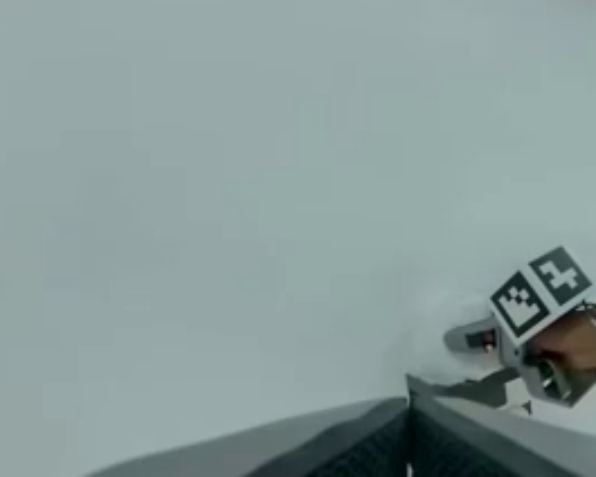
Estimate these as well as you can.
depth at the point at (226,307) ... 17 in.
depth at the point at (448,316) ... 18 in.
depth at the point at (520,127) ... 21 in.
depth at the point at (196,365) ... 16 in.
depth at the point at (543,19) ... 25 in.
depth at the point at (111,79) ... 18 in.
